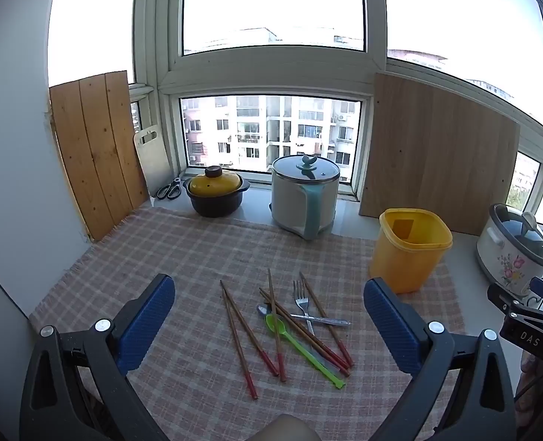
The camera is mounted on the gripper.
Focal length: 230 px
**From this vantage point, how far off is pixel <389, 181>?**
577 mm

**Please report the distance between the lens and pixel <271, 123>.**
709 mm

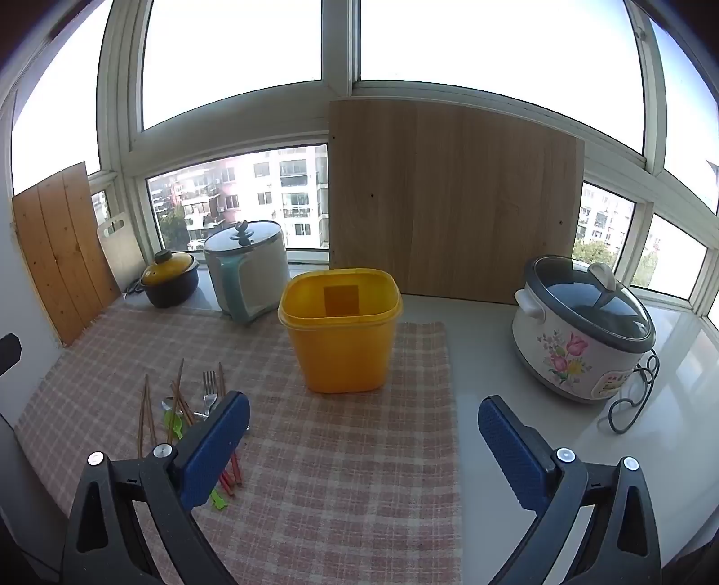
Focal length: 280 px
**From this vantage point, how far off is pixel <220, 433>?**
81 mm

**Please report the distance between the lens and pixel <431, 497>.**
252 mm

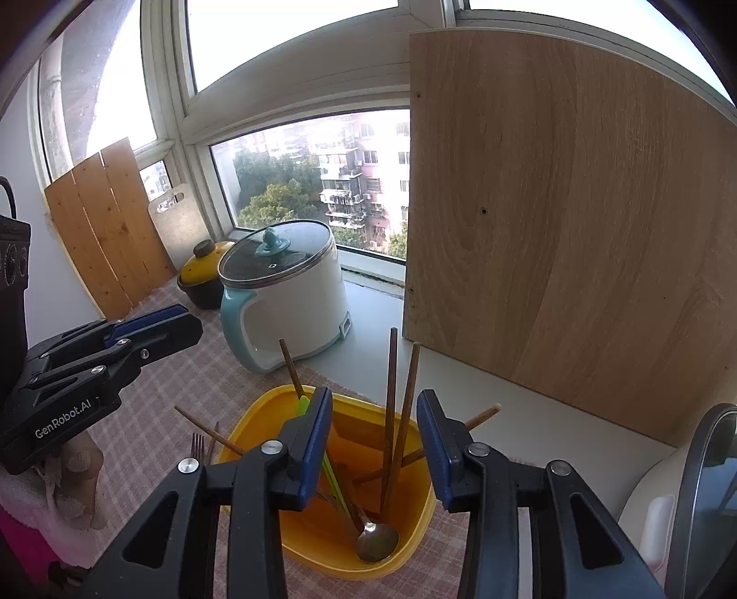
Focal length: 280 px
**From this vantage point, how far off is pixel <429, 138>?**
250 mm

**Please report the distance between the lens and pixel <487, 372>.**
360 mm

